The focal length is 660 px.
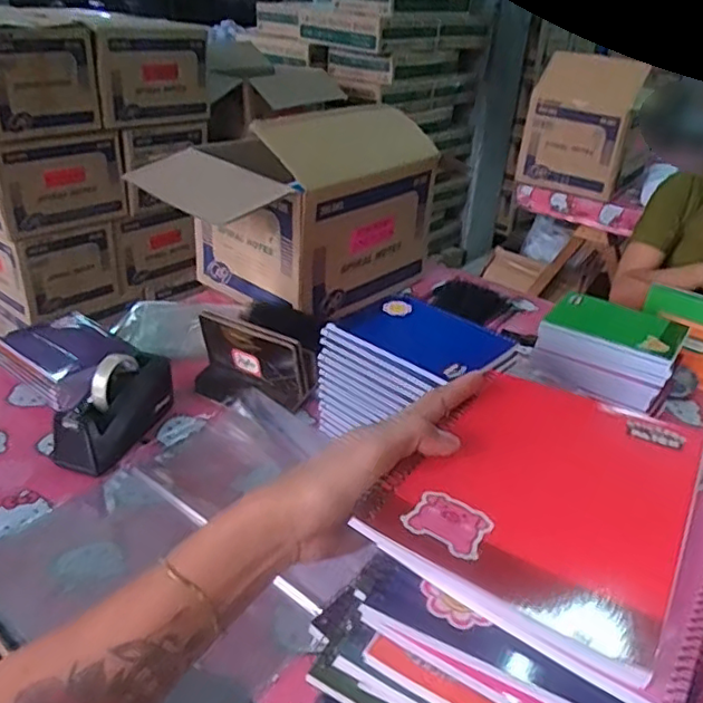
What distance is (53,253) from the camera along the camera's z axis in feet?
7.96

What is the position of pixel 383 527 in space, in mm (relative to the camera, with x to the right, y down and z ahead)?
(16, 89, 335)

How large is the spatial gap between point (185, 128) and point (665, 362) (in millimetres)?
2197

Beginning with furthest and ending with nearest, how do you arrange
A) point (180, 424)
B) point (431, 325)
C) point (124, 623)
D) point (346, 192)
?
point (346, 192) → point (180, 424) → point (431, 325) → point (124, 623)

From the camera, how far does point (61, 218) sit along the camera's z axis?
2389 millimetres

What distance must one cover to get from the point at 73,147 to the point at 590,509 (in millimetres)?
2417

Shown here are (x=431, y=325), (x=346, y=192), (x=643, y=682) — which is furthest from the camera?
(x=346, y=192)

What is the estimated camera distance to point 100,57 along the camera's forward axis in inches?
92.17

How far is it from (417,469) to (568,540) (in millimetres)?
88

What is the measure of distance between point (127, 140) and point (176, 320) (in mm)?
1345

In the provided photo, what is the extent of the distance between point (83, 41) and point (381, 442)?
7.857ft

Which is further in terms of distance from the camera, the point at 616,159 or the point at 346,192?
the point at 616,159

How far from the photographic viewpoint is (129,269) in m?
2.73

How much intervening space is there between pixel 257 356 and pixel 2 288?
1.76 metres

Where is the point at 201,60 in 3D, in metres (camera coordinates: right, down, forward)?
(-0.576, -1.115, 2.535)

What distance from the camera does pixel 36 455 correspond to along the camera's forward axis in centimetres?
100.3

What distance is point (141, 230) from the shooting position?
265.2 cm

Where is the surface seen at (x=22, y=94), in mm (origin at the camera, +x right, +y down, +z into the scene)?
(-1079, -845, 2170)

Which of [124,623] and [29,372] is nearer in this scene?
[124,623]

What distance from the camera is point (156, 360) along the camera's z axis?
1.07 metres

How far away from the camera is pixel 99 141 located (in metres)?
2.40

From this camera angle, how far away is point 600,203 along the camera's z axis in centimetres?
240.0

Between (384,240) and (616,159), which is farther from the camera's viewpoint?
(616,159)
